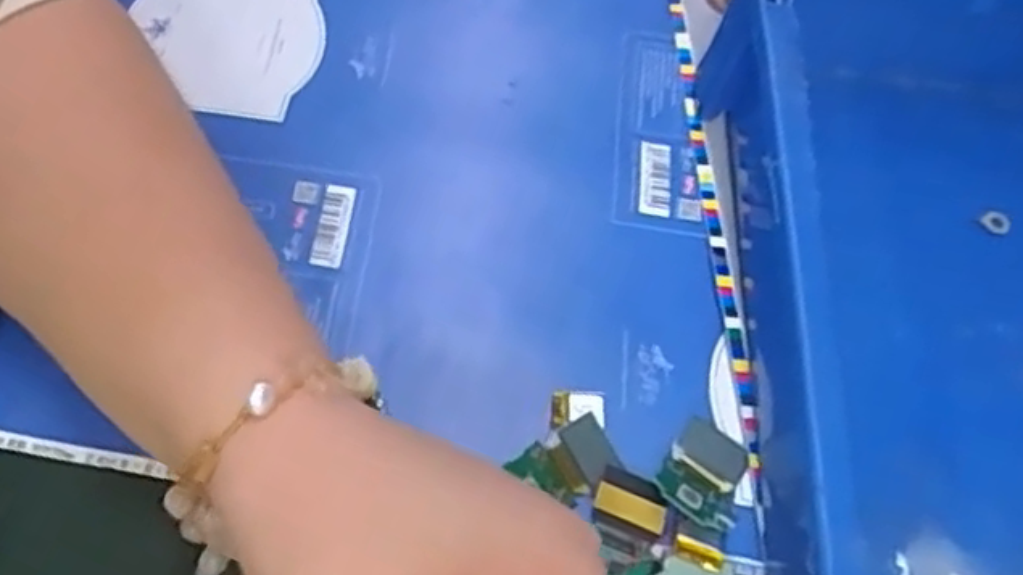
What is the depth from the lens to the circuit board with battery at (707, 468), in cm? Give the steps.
Edge pixels: (726, 435), (686, 517)
Actual span across the line of sight ≈ 2.9 cm
Span in the image = √((726 - 686)² + (517 - 435)²) = 91 px
Focal length ≈ 980 px
Distance = focal length × actual span / span in the image = 980 × 2.9 / 91 = 31.2 cm
